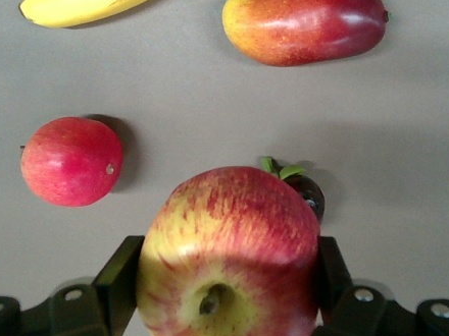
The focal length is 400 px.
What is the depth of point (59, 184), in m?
0.311
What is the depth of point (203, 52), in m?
0.346
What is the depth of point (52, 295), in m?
0.112
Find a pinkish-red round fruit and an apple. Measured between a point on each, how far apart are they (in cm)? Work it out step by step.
Pinkish-red round fruit: pixel (70, 163), depth ≈ 30.8 cm
Apple: pixel (227, 266), depth ≈ 12.8 cm
Gap across the image ≈ 13.5 cm
Depth gap = 30.8 − 12.8 = 18.0 cm
Total distance = √(gap across the image² + depth gap²) = √(13.5² + 18.0²) = 22.5 cm
